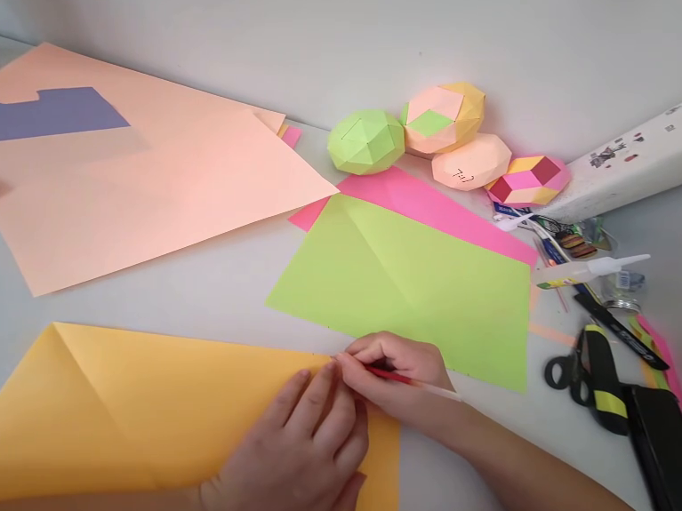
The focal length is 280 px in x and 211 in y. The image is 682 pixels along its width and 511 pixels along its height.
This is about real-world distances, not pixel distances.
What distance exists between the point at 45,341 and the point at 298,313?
7.78 inches

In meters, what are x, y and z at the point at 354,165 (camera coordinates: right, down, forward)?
(0.015, -0.141, 0.340)

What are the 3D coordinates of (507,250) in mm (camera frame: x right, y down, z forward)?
(227, -9, 415)

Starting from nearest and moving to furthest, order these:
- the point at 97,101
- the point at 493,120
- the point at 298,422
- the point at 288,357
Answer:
the point at 298,422
the point at 288,357
the point at 97,101
the point at 493,120

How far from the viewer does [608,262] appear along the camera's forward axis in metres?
0.342

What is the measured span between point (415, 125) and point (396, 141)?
0.102 feet

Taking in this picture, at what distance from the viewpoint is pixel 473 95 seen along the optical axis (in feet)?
1.033

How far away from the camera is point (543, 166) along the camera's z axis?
1.287ft

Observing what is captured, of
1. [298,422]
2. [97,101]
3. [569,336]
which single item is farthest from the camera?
[569,336]

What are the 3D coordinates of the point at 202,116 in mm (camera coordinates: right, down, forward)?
(-172, -229, 338)

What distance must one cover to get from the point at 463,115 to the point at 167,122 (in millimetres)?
330

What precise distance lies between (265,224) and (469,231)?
0.894 ft

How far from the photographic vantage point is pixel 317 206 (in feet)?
1.112

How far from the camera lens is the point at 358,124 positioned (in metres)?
0.313

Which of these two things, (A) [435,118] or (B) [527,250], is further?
(B) [527,250]

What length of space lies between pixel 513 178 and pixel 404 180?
0.142 meters

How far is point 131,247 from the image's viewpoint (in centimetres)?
23.7

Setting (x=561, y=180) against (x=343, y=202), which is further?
(x=561, y=180)

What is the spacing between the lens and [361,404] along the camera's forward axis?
0.244m

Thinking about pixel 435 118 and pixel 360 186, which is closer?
pixel 435 118

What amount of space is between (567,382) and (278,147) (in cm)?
47.8

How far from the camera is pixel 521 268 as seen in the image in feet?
1.314

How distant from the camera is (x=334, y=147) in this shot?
13.21 inches
